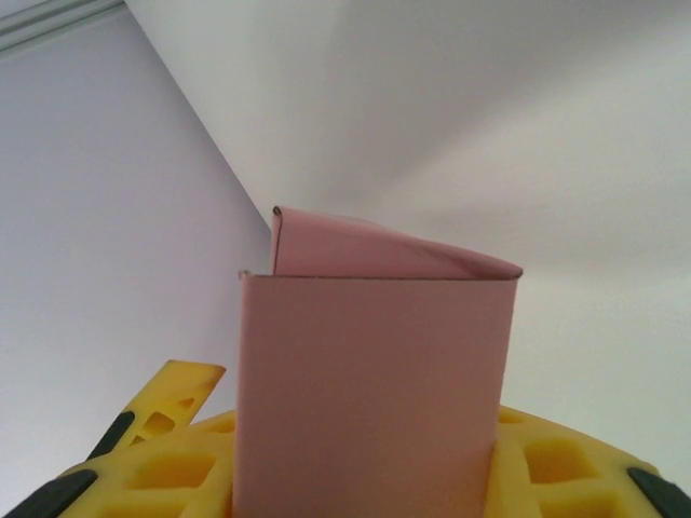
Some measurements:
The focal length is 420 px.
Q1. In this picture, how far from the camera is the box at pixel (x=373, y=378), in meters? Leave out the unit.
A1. 0.058

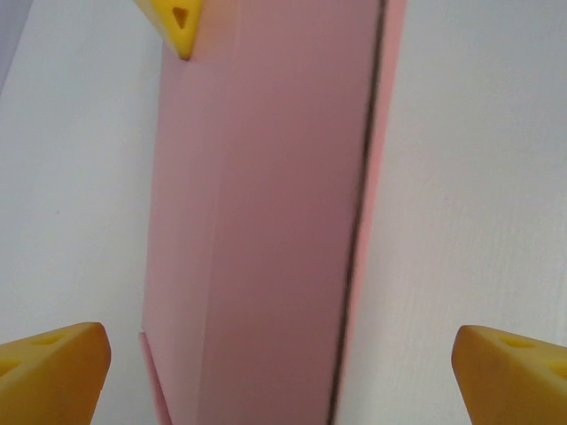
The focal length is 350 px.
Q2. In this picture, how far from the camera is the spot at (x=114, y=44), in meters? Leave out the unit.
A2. 0.366

